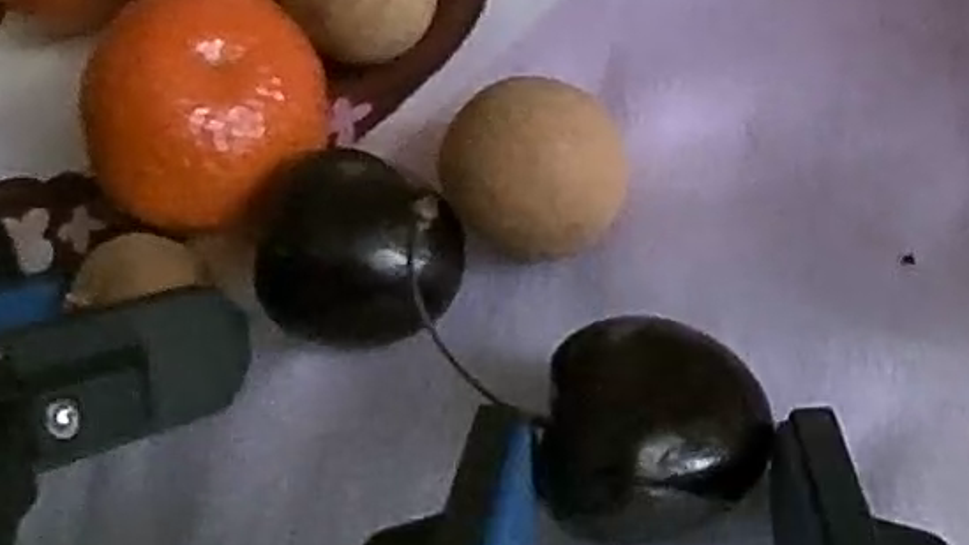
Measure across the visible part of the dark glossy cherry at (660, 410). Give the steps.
Actual size ~ 2.6 cm
Endpoints: (640, 539), (674, 322)
Size in the image = sqrt((674 - 640)**2 + (539 - 322)**2) = 220 px
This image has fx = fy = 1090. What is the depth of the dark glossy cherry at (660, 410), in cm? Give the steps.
Depth = focal length * actual size / size in the image = 1090 * 2.6 / 220 = 12.9 cm
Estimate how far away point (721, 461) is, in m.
0.121
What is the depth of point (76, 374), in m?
0.121
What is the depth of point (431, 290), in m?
0.151
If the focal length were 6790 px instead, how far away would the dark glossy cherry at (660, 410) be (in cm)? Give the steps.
Depth = focal length * actual size / size in the image = 6790 * 2.6 / 220 = 80.2 cm
